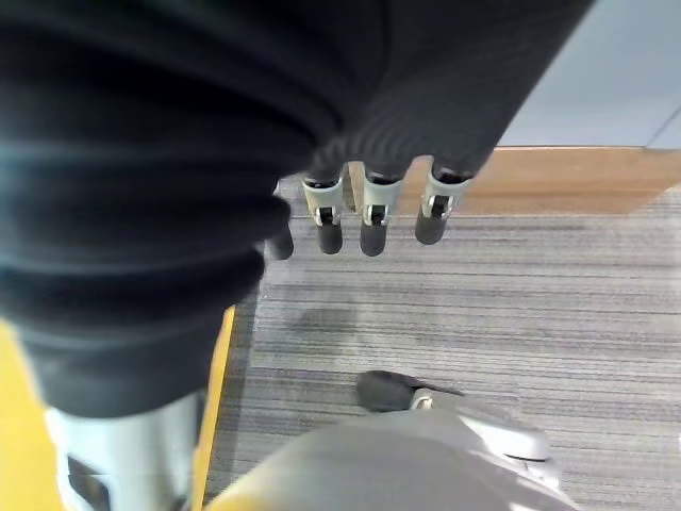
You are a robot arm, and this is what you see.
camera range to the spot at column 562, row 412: 50cm
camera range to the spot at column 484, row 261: 57cm
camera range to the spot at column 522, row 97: 9cm
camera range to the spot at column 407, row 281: 59cm
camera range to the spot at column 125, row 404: 6cm
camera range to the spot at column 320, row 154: 10cm
